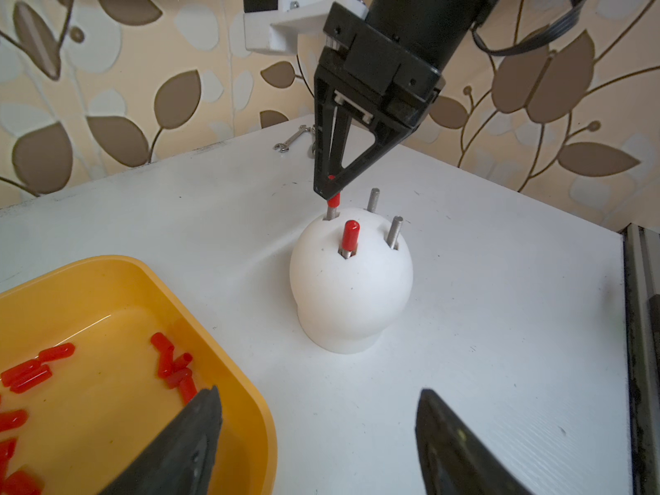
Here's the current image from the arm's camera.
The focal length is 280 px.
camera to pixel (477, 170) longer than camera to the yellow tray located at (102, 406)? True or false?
True.
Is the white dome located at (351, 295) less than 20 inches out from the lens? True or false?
True.
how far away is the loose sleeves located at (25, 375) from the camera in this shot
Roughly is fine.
8 inches.
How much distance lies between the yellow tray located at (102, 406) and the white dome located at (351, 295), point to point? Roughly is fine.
9 inches.
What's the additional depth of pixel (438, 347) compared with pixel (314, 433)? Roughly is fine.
3 inches.
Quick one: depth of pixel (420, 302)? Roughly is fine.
13 inches.
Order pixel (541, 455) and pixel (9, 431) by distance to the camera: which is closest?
Pixel (9, 431).
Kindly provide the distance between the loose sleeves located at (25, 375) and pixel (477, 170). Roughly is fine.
31 inches.
